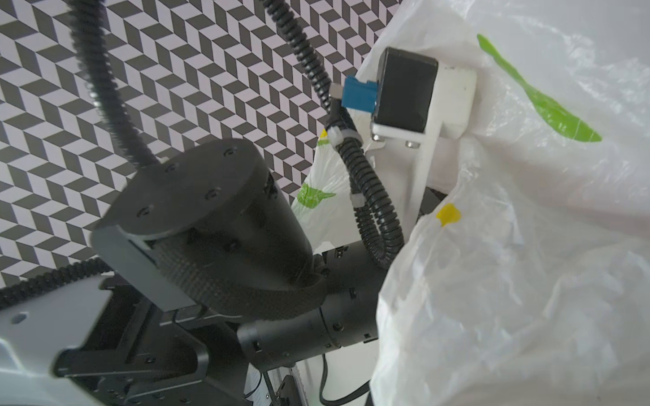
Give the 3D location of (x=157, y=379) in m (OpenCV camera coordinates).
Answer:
(-0.085, 0.086, 0.165)

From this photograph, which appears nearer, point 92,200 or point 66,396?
point 66,396

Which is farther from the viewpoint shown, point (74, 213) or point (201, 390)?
point (74, 213)

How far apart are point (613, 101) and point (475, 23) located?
6.8cm

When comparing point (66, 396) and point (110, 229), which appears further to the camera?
point (66, 396)

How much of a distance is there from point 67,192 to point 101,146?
83 mm

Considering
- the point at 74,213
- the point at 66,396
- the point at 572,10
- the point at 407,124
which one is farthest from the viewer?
the point at 74,213

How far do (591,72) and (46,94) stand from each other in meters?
0.614

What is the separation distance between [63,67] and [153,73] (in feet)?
0.339

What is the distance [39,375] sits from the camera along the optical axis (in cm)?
16.6

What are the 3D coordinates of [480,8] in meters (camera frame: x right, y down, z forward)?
(0.072, -0.084, 0.134)

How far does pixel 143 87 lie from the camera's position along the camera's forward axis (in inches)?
20.24

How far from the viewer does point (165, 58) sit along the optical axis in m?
0.512

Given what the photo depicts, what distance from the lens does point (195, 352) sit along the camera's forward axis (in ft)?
0.540

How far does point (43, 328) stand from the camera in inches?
6.89

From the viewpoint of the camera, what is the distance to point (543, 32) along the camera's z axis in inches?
4.38

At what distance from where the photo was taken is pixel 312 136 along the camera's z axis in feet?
2.030

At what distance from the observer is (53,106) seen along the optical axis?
19.25 inches

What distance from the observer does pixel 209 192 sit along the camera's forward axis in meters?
0.119

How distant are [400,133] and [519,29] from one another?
0.063 meters

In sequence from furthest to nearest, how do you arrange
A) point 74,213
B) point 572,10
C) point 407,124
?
point 74,213 > point 407,124 > point 572,10

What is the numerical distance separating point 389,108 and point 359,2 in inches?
20.59

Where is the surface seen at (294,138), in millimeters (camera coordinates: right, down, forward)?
(-52, -115, 608)
